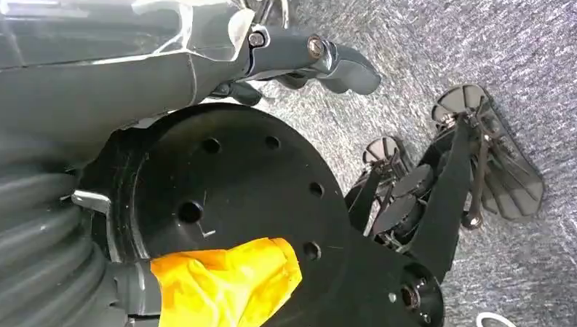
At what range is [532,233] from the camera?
1.433 feet

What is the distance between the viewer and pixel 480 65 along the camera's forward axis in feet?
1.513

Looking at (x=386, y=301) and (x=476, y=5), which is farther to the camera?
(x=476, y=5)

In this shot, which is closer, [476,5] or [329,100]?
[476,5]

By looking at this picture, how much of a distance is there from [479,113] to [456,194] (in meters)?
0.207

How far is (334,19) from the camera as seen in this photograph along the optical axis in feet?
2.123

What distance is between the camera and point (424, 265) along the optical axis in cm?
23.5

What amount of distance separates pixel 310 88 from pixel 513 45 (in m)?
0.394

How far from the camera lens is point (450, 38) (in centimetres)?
48.8

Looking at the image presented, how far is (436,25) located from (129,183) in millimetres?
542

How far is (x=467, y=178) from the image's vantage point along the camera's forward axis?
0.343 metres

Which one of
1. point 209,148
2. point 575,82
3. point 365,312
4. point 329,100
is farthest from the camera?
point 329,100

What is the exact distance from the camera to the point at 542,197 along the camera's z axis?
41.8 cm

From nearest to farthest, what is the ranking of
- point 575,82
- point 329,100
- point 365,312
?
point 365,312, point 575,82, point 329,100

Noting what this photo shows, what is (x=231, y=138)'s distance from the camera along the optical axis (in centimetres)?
13.9

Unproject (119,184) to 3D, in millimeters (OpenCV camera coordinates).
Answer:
(-62, 8, 115)

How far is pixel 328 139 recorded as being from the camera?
2.295 ft

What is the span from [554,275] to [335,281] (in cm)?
46.4

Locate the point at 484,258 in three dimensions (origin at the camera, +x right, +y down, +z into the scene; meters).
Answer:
(0.316, 0.153, 0.487)

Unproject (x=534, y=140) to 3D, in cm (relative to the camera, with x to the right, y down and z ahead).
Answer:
(34.5, -3.2, 42.4)

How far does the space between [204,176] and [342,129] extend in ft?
1.868

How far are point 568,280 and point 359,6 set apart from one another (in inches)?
21.93

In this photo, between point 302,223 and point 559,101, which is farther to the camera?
point 559,101
